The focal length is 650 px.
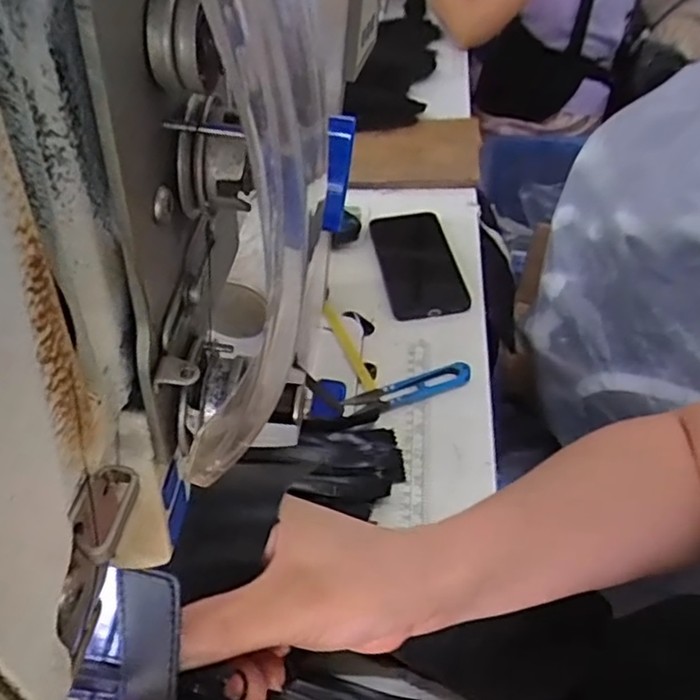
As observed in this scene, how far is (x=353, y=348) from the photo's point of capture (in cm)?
59.9

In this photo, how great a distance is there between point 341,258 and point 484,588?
1.533ft

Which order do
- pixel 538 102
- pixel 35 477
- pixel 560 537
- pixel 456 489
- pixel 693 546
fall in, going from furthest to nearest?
pixel 538 102 > pixel 456 489 > pixel 693 546 > pixel 560 537 > pixel 35 477

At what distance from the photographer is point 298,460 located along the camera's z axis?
0.48 metres

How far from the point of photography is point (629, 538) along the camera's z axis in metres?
0.36

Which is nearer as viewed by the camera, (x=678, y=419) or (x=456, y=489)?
(x=678, y=419)

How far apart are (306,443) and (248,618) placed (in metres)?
0.26

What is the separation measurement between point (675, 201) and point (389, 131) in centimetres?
40.5

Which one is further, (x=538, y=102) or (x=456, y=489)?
(x=538, y=102)

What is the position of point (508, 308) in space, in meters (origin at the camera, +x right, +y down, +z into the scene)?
(0.160, -0.042, 0.657)

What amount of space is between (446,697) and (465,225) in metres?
0.49

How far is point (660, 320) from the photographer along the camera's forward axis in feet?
1.98

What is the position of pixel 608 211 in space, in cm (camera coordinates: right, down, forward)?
(25.6, -13.8, 64.4)

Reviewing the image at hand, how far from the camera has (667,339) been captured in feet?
1.97

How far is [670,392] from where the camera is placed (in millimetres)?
600

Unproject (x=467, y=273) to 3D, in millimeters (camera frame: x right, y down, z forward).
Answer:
(119, -77, 655)

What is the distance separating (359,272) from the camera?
0.69 metres

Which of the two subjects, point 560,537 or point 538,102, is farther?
point 538,102

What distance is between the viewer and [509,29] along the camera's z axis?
1151 mm

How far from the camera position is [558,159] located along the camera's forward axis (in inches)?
48.94

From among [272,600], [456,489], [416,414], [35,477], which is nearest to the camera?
[35,477]

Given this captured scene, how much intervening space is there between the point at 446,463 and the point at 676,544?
182 mm

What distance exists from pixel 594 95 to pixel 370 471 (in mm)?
1039
